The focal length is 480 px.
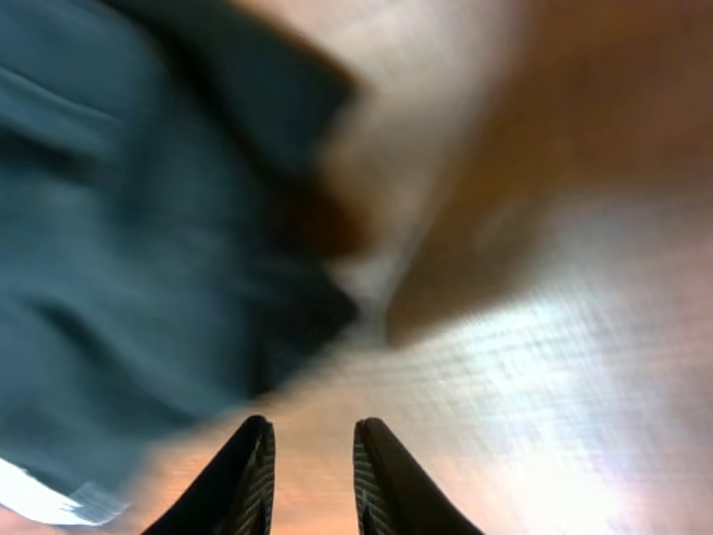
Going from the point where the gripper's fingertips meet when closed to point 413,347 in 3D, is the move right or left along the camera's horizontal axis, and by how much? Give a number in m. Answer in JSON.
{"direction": "right", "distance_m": 0.021}

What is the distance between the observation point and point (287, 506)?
0.153 meters

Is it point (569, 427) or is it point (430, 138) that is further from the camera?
point (569, 427)

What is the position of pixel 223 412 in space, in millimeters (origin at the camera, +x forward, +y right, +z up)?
(135, -38, -41)

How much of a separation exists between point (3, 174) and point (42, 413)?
97 millimetres

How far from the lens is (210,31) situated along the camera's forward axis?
79 mm

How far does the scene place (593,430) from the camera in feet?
0.345

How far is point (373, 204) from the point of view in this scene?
0.089 metres

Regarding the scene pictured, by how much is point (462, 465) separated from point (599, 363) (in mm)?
45

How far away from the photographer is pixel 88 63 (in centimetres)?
8.7

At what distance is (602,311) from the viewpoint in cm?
9.0

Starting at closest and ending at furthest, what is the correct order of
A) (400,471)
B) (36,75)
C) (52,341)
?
1. (400,471)
2. (36,75)
3. (52,341)

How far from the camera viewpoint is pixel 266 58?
0.079 meters

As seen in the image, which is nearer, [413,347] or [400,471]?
[400,471]

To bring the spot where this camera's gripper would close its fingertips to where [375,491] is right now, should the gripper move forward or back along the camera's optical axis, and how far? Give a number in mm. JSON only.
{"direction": "back", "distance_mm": 17}

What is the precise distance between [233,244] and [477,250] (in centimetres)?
5.0

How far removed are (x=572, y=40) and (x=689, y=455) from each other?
86mm

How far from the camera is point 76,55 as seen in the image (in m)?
0.087

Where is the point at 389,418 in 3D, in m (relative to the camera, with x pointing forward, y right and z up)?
(0.119, 0.008, -0.037)

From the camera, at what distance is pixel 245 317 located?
112 millimetres

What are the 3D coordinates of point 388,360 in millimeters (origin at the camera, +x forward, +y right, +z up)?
(108, 7, -21)

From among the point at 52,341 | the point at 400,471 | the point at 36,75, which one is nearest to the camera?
the point at 400,471

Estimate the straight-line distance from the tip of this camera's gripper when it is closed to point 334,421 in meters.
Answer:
0.031

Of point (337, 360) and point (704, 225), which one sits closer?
point (704, 225)

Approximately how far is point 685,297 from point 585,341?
17 millimetres

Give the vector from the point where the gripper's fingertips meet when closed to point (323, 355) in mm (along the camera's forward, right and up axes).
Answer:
(18, 1, 14)

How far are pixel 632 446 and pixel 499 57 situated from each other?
0.084 m
